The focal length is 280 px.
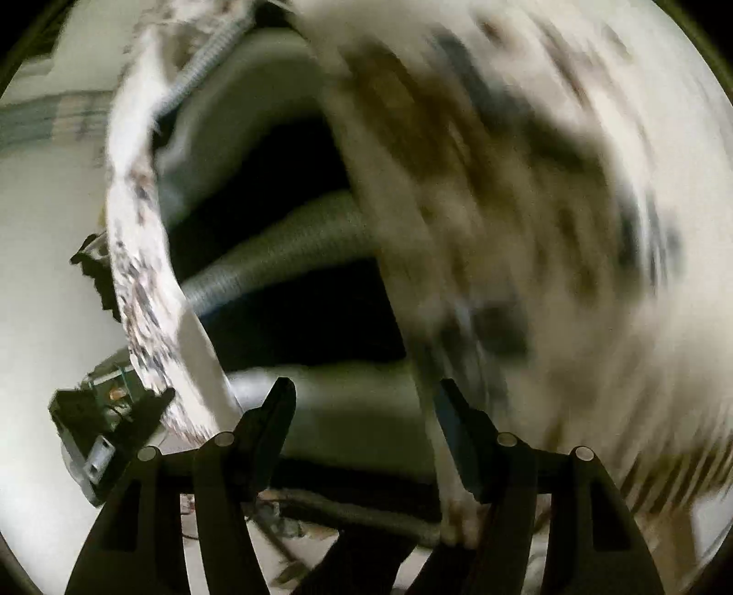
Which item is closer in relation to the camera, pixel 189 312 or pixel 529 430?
pixel 529 430

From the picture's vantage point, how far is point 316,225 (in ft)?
0.54

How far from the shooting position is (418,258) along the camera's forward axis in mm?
141

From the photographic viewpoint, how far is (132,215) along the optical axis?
1.157ft

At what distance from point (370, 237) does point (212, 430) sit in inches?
14.98

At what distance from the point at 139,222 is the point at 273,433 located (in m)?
0.46

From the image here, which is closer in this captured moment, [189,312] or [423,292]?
[423,292]

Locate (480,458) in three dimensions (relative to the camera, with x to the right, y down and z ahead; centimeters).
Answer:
(3.6, 4.3, 7.1)

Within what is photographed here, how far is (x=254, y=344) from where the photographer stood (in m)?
0.23

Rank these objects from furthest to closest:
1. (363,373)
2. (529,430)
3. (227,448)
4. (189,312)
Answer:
(189,312) → (363,373) → (529,430) → (227,448)

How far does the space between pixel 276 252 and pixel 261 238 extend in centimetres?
1.9

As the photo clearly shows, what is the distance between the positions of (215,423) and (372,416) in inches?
11.12

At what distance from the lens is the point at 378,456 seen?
0.627ft

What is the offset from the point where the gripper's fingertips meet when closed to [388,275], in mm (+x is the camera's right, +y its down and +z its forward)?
(13, -58, 23)

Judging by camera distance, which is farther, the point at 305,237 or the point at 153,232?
the point at 153,232

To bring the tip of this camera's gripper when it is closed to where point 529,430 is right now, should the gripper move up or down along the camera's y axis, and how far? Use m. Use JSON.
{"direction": "down", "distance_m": 0.029}

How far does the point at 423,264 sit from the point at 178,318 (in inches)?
12.81

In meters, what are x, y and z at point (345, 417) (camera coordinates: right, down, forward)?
(-0.012, 0.076, 0.196)

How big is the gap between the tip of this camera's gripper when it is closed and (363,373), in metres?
0.05

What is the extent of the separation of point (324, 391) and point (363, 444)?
50 millimetres

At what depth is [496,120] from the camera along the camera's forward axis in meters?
0.10

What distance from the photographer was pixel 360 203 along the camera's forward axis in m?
0.15

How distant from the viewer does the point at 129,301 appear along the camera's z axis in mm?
450

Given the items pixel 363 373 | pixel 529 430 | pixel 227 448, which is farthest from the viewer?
pixel 363 373

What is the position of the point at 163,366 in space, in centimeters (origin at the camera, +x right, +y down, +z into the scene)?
(-35.4, 9.4, 40.4)

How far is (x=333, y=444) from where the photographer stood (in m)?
0.21

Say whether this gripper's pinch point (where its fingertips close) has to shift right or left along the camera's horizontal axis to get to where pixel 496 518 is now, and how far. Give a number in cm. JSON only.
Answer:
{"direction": "right", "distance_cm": 3.0}
